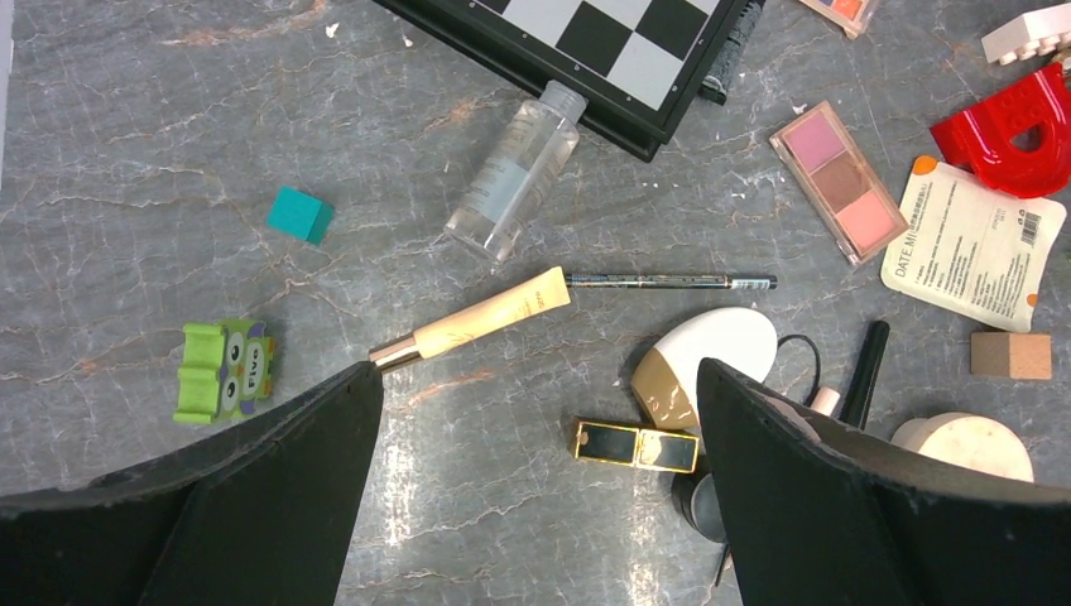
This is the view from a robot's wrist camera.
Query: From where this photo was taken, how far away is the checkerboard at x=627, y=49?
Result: The camera is 324 mm from the checkerboard at x=627, y=49.
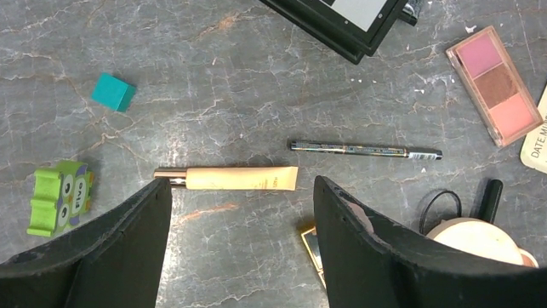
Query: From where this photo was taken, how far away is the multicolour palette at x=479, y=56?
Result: The camera is 339 mm from the multicolour palette at x=479, y=56.
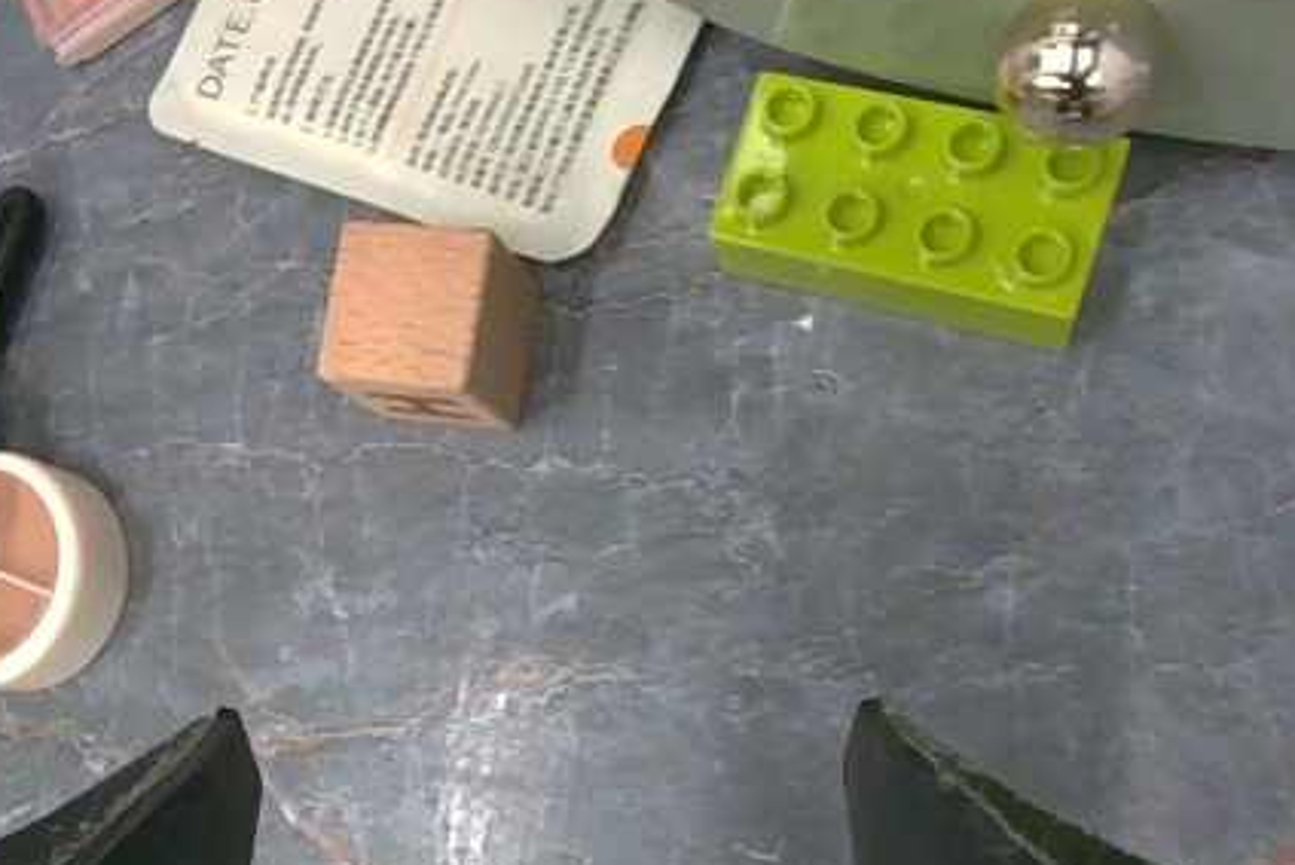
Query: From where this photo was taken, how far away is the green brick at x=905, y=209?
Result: The camera is 222 mm from the green brick at x=905, y=209.
